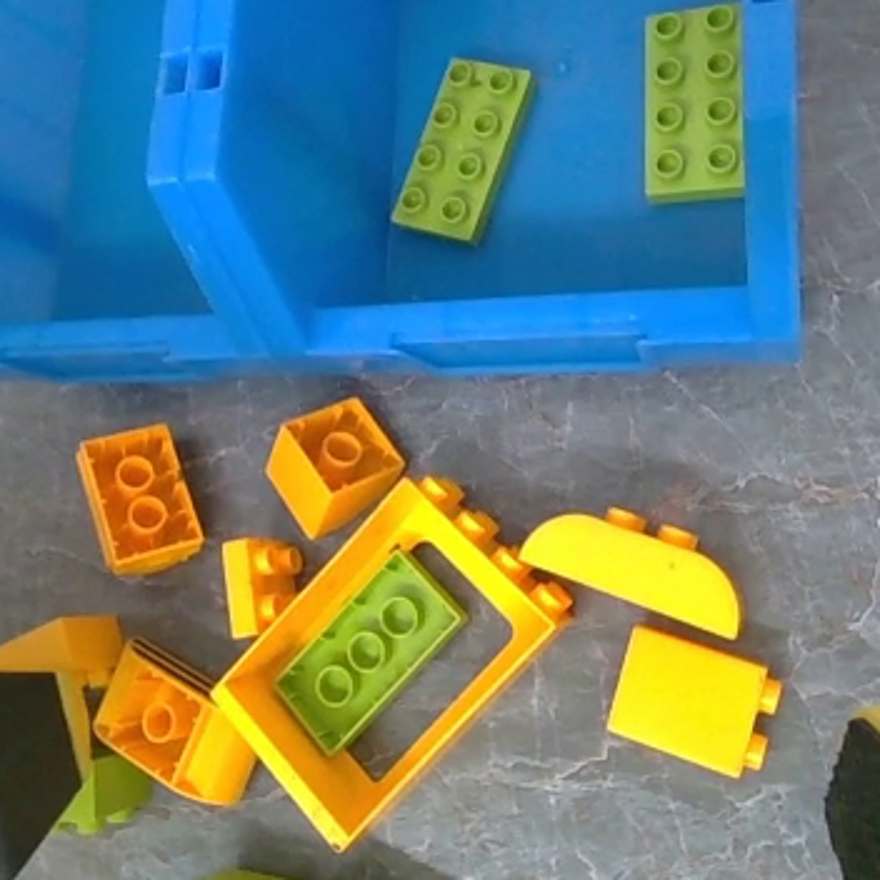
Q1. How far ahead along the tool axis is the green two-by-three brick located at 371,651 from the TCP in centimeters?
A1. 18.3

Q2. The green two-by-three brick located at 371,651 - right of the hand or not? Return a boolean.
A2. false

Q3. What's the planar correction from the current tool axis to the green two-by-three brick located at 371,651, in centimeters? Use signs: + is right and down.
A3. (-1.1, 14.9)

